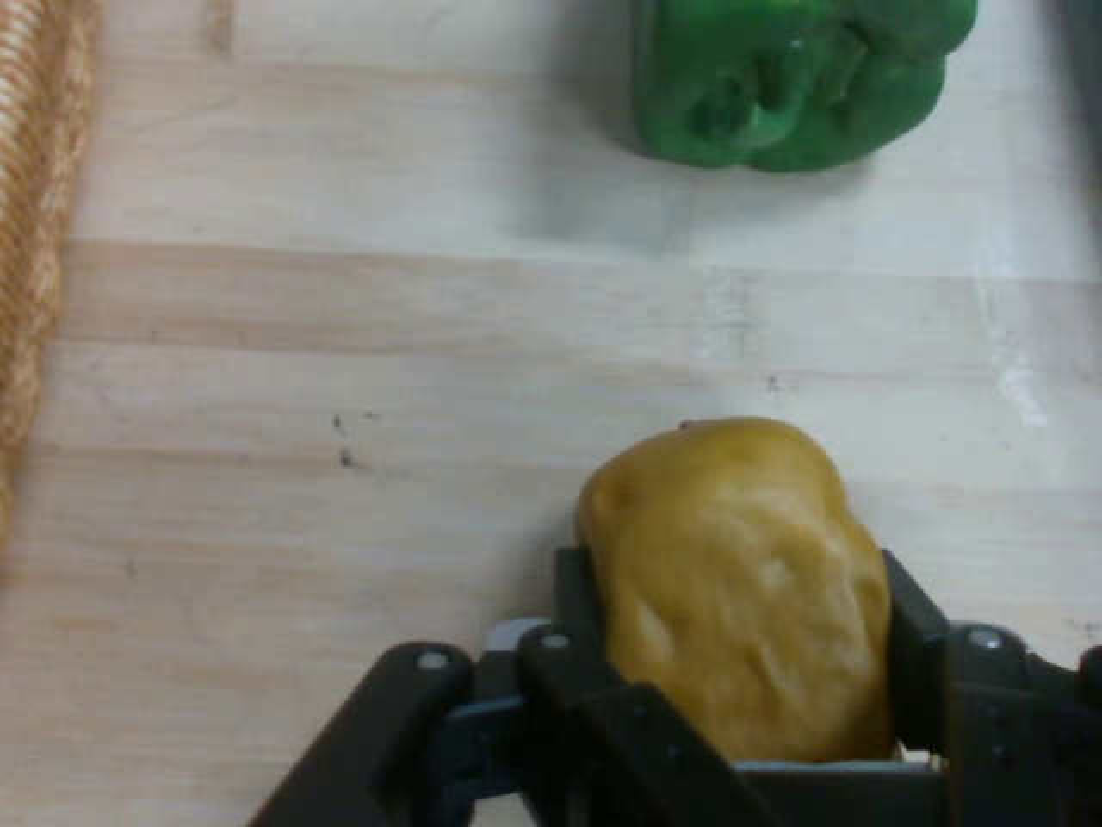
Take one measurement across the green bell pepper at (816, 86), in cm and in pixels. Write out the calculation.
Actual span ≈ 6.3 cm
Opposite edges: (632, 86), (941, 86)
Span in the image = 941 - 632 = 309 px
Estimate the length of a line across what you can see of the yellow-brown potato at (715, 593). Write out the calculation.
Actual span ≈ 4.3 cm
Opposite edges: (604, 601), (887, 582)
Span in the image = √((887 - 604)² + (601 - 582)²) = 284 px
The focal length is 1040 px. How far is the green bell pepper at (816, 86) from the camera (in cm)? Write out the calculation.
Depth = focal length · actual span / span in the image = 1040 · 6.3 / 309 = 21.2 cm
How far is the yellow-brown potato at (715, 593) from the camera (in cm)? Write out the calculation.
Depth = focal length · actual span / span in the image = 1040 · 4.3 / 284 = 15.7 cm
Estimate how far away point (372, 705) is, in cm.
12.0
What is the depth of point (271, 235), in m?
0.240
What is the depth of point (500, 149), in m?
0.246
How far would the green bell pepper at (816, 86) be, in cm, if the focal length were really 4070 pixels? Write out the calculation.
Depth = focal length · actual span / span in the image = 4070 · 6.3 / 309 = 83.0 cm
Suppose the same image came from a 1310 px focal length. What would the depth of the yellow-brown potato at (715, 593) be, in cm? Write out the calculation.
Depth = focal length · actual span / span in the image = 1310 · 4.3 / 284 = 19.8 cm
